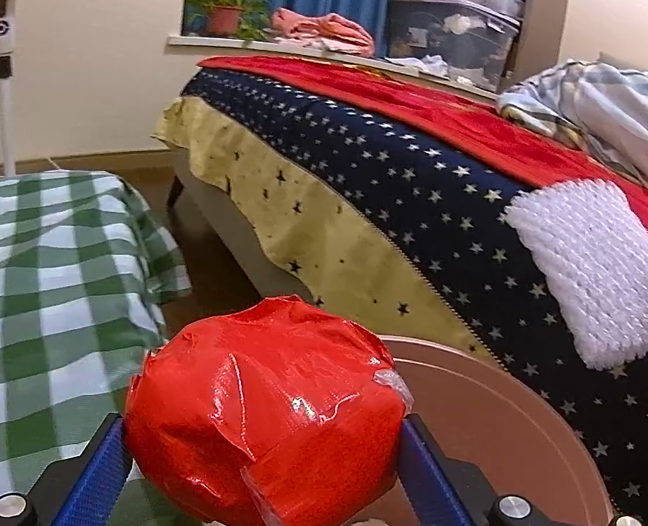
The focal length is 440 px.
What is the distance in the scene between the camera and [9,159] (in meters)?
1.021

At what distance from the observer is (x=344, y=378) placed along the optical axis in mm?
110

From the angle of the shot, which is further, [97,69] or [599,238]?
[97,69]

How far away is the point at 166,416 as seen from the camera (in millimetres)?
92

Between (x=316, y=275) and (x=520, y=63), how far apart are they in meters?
2.317

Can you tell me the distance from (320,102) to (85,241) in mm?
332

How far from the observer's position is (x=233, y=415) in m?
0.093

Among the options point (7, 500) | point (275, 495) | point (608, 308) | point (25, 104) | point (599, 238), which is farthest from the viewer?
point (25, 104)

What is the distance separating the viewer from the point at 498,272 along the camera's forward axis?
0.304 m

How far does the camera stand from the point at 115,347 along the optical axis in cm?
22.2

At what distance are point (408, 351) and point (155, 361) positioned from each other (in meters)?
0.233

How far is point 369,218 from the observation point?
42.1 cm

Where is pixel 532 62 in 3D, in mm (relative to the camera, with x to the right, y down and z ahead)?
(1243, -1183, 2147)

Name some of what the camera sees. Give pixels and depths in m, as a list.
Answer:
- crumpled red plastic ball (266,411): 0.096 m
- pink bin (513,404): 0.286 m

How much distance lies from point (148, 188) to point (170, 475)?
136.3 centimetres

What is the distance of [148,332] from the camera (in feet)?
0.825

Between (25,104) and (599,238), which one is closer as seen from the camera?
(599,238)

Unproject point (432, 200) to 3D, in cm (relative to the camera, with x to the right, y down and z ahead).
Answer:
(9.1, -5.3, 35.8)
